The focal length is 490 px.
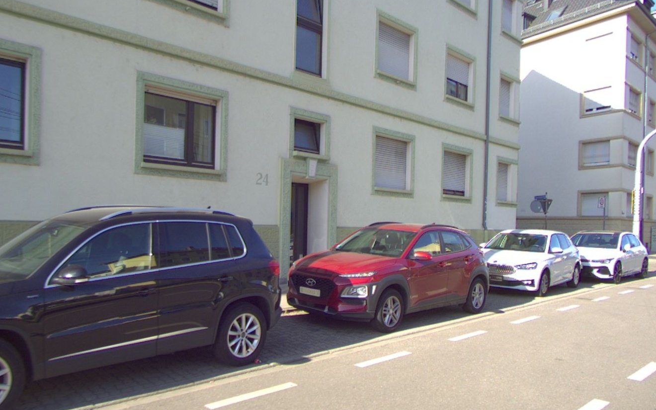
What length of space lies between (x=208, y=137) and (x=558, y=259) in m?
8.54

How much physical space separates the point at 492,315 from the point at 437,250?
1.50 m

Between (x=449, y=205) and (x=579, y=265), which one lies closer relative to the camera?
(x=579, y=265)

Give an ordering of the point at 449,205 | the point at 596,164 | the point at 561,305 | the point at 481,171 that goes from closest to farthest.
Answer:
1. the point at 561,305
2. the point at 449,205
3. the point at 481,171
4. the point at 596,164

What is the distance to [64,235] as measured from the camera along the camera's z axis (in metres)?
4.15

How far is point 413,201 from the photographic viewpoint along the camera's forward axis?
1524 centimetres

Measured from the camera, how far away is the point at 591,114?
33.0m

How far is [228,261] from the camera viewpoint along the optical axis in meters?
5.15

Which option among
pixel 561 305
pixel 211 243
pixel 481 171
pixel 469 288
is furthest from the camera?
pixel 481 171

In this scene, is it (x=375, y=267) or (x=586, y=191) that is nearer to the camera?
(x=375, y=267)

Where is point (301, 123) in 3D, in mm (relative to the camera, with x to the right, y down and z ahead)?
(-668, -1924, 12262)

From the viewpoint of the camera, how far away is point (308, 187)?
12633 millimetres

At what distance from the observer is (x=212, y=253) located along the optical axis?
5.12 meters

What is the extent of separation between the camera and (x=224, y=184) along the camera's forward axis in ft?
33.3

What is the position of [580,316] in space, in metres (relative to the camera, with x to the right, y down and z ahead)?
(4.29, 1.86, 9.06)

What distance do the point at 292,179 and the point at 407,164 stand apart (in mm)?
4418

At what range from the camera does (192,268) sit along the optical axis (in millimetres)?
4783

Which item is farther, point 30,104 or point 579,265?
point 579,265

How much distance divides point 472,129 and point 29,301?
16.1 meters

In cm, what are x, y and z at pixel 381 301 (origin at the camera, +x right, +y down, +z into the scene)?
(75, 133, 718)

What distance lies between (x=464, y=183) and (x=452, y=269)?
9847mm

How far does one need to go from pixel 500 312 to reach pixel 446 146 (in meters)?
8.40

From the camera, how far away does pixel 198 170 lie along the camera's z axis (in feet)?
31.5
